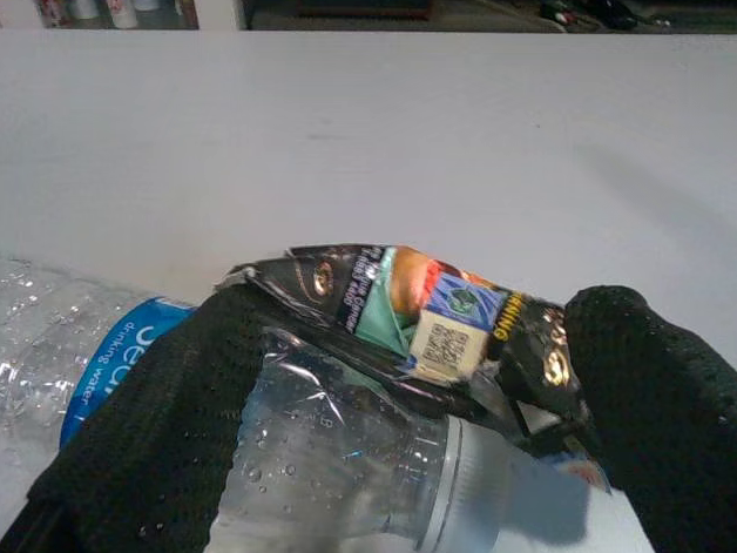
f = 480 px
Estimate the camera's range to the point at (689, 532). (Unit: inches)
2.5 inches

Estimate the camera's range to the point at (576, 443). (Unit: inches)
4.4 inches

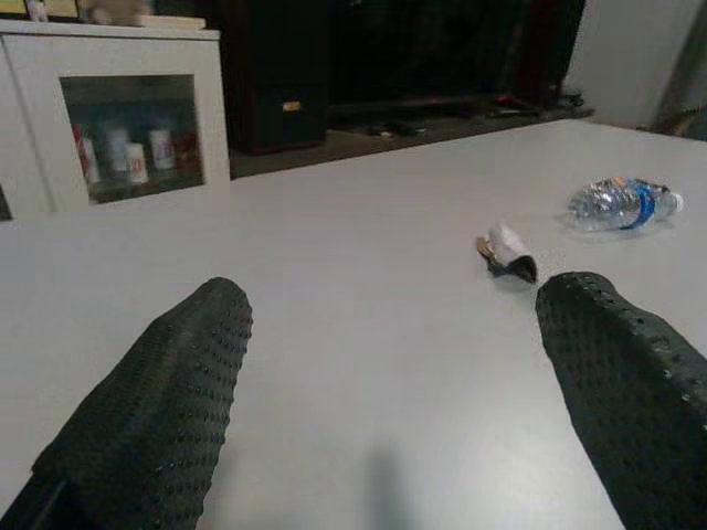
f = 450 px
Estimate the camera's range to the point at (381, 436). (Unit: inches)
9.2 inches

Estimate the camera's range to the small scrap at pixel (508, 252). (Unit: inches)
15.4 inches

